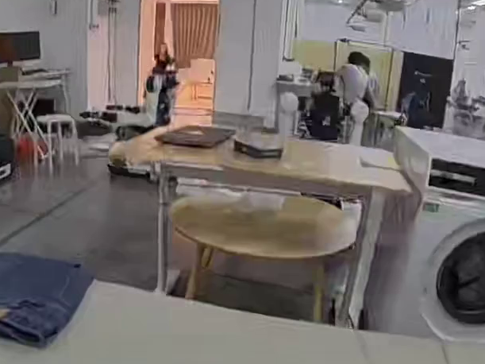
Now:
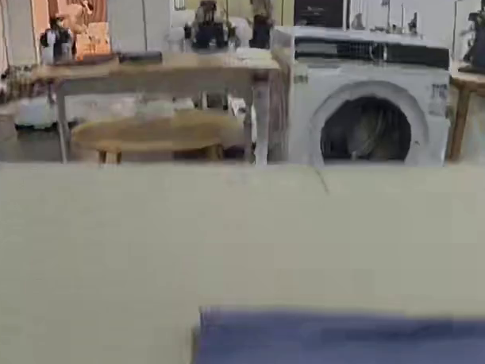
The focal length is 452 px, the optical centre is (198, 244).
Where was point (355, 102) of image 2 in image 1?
[480, 235]
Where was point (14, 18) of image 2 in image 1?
[121, 47]
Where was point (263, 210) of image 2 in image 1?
out of view
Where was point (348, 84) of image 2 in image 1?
[479, 219]
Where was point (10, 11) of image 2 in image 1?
[118, 39]
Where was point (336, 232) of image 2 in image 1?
out of view
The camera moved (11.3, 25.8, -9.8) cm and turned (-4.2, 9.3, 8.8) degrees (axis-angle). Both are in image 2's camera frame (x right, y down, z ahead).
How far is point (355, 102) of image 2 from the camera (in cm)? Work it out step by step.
In image 1: (480, 235)
Lens distortion: too large to triangulate
Depth by eye ~ 149.3 cm
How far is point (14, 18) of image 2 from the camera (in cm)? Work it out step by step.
In image 1: (121, 47)
Lens distortion: too large to triangulate
Depth by eye ~ 565.8 cm
